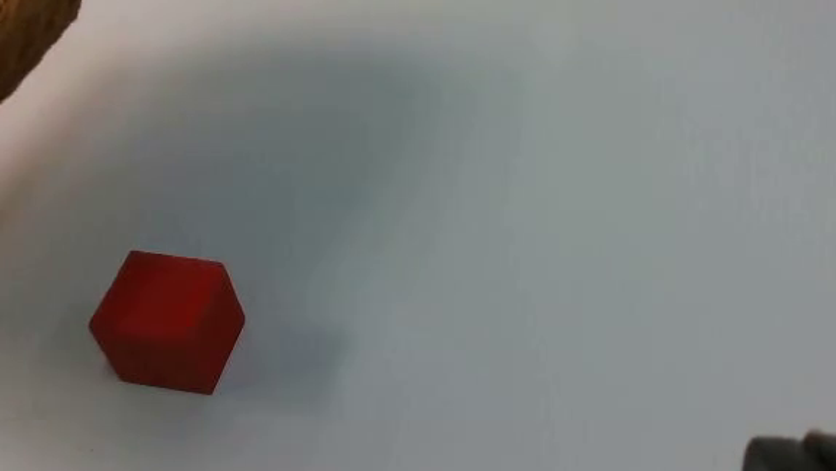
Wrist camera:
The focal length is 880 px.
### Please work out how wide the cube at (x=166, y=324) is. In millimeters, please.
71 millimeters

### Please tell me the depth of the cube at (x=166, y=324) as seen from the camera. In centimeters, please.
41.9 centimeters

